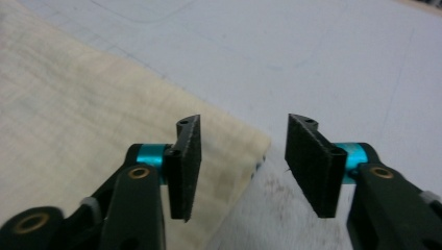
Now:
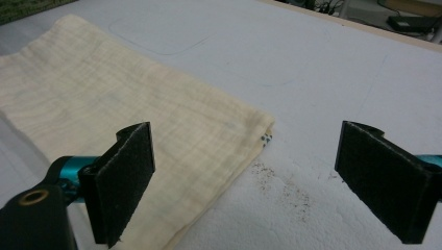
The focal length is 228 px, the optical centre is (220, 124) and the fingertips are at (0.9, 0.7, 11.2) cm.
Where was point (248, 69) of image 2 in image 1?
[251, 45]
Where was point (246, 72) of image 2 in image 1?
[248, 49]
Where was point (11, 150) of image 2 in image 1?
out of view
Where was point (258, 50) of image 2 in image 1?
[261, 19]
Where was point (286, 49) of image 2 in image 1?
[295, 19]
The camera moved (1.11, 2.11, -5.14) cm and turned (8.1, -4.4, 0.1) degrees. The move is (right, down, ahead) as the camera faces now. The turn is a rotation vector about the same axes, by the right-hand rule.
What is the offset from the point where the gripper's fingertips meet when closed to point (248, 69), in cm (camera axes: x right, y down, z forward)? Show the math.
In image 1: (251, 45)
Lens distortion: small
Without the rotation = (251, 45) rotated by (-8.1, 4.4, -0.1) degrees = (267, 79)
Shift in x = 267 - 248 = 19 px
Pixels from centre = 267 - 220 = 47 px
Depth = (focal length * move right - pixels from centre * move ahead) / shift = (228 * 1.11 - 47 * (-5.14)) / 19 = (253.08 - (-241.58)) / 19 = 494.66 / 19 = 26.0 cm
Right of the camera = (x - centre x) * depth / focal length = (248 - 220) * 26.0 / 228 = 3.2 cm
Down from the camera = (y - centre y) * depth / focal length = (69 - 124) * 26.0 / 228 = -6.3 cm
Offset = (right, down, depth) - fingertips = (3.2, -6.3, 26.0) - (0.9, 0.7, 11.2) = (2.3, -7.0, 14.8) cm
Between the fingers? no
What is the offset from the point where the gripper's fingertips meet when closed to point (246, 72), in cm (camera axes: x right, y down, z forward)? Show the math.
In image 1: (248, 49)
Lens distortion: small
Without the rotation = (248, 49) rotated by (-8.1, 4.4, -0.1) degrees = (265, 83)
Shift in x = 265 - 246 = 19 px
Pixels from centre = 265 - 220 = 45 px
Depth = (focal length * move right - pixels from centre * move ahead) / shift = (228 * 1.11 - 45 * (-5.14)) / 19 = (253.08 - (-231.3)) / 19 = 484.38 / 19 = 25.5 cm
Right of the camera = (x - centre x) * depth / focal length = (246 - 220) * 25.5 / 228 = 2.9 cm
Down from the camera = (y - centre y) * depth / focal length = (72 - 124) * 25.5 / 228 = -5.8 cm
Offset = (right, down, depth) - fingertips = (2.9, -5.8, 25.5) - (0.9, 0.7, 11.2) = (2.0, -6.5, 14.3) cm
Between the fingers? no
